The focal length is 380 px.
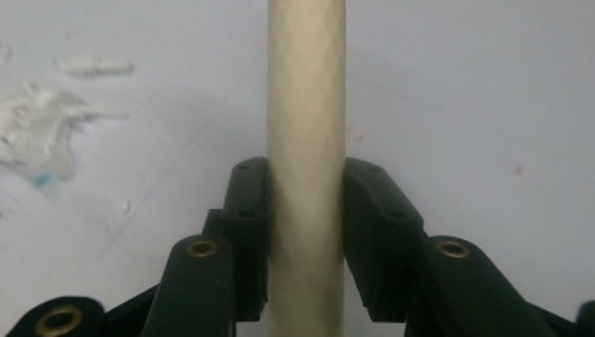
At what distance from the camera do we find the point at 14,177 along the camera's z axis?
0.503 feet

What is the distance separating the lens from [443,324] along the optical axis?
0.061m

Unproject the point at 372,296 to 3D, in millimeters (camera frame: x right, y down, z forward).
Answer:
(16, 28, 81)

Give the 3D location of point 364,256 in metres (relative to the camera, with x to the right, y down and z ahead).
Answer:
(0.015, 0.019, 0.083)

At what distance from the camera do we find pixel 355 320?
5.23 inches

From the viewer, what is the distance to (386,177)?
0.096m

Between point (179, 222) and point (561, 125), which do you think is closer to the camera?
point (179, 222)

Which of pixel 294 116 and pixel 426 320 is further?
pixel 294 116

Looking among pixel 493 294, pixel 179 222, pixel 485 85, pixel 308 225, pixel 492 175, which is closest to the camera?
pixel 493 294

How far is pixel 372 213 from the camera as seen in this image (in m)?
0.081

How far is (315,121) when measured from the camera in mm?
94

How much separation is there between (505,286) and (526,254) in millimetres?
103

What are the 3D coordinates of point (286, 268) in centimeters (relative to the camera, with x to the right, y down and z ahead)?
(-0.3, 2.4, 9.0)

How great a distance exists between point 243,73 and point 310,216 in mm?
121

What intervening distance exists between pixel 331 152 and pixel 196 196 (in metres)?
0.080

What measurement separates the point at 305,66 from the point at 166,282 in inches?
2.35

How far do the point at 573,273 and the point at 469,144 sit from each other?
2.53 inches

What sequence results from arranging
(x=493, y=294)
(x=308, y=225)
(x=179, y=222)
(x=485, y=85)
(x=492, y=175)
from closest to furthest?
(x=493, y=294) → (x=308, y=225) → (x=179, y=222) → (x=492, y=175) → (x=485, y=85)

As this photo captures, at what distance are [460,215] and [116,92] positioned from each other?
6.59 inches

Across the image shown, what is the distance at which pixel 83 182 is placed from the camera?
6.07 inches

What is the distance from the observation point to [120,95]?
179mm

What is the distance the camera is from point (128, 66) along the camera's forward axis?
190 millimetres

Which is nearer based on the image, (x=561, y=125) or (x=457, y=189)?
(x=457, y=189)
